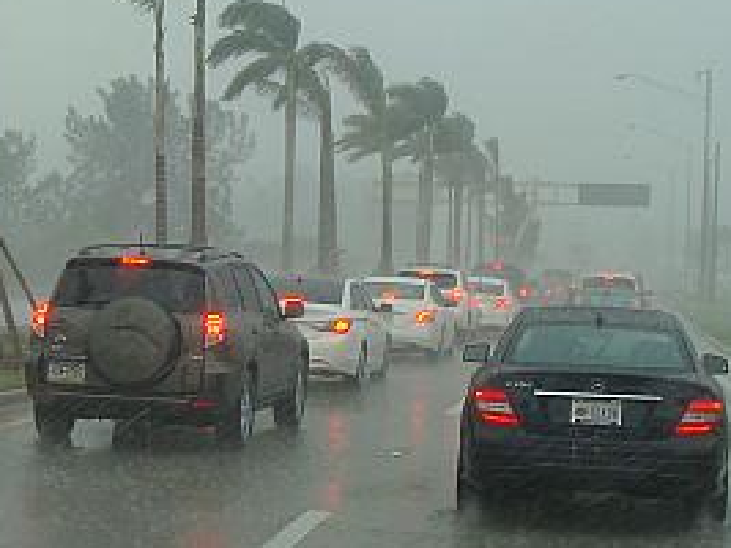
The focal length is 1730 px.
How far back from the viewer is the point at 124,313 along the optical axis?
47.0 ft

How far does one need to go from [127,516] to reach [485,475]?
2366 mm

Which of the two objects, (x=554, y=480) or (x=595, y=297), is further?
(x=595, y=297)

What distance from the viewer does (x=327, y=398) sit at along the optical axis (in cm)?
2192

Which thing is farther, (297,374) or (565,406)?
(297,374)

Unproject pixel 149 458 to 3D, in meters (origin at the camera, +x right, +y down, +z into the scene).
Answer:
(-1.84, 1.57, 14.59)

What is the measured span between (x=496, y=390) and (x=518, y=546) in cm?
119

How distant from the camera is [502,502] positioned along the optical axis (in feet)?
40.0

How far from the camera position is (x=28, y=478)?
13.0 metres

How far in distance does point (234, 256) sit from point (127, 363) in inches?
93.9

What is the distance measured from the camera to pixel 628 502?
500 inches

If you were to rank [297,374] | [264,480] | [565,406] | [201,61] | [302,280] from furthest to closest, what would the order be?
1. [201,61]
2. [302,280]
3. [297,374]
4. [264,480]
5. [565,406]

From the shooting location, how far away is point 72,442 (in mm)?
15567

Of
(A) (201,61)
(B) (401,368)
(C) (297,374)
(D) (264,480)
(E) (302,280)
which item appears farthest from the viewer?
(A) (201,61)

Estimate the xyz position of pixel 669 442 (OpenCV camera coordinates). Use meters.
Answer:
(1.93, 1.07, 11.08)

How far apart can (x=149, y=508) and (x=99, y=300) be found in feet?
11.8

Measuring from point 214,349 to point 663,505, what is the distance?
4.22 meters

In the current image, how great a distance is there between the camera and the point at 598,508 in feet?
40.7

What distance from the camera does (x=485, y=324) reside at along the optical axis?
1655 inches

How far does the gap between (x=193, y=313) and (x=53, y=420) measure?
1.60 meters

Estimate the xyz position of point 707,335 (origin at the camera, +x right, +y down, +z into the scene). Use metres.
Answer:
(8.82, 1.60, 45.12)

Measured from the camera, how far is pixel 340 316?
2317 centimetres
